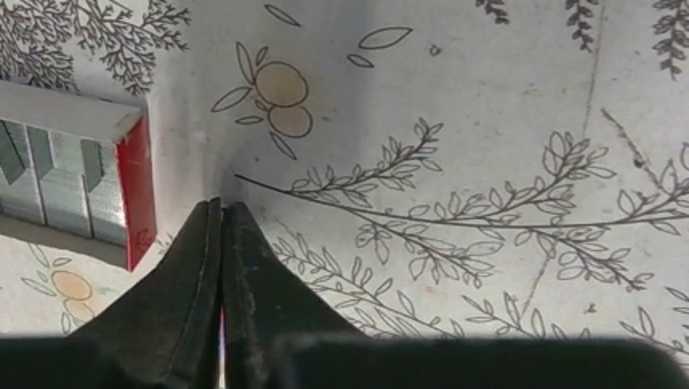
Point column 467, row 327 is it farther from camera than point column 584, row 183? Yes
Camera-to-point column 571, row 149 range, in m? 0.123
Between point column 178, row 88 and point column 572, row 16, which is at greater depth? point column 178, row 88
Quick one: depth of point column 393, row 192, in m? 0.137
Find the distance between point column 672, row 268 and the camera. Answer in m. 0.132
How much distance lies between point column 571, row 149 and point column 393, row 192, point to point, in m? 0.032
